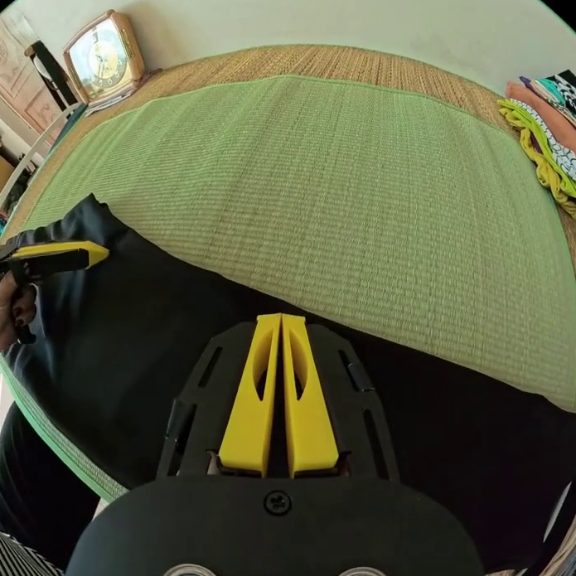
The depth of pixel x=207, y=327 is 19.9 cm.
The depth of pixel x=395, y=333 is 18.5 cm.
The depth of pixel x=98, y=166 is 37.5 cm.
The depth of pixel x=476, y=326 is 17.6 cm.
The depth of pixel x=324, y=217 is 23.8 cm.
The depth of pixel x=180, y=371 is 18.6 cm.
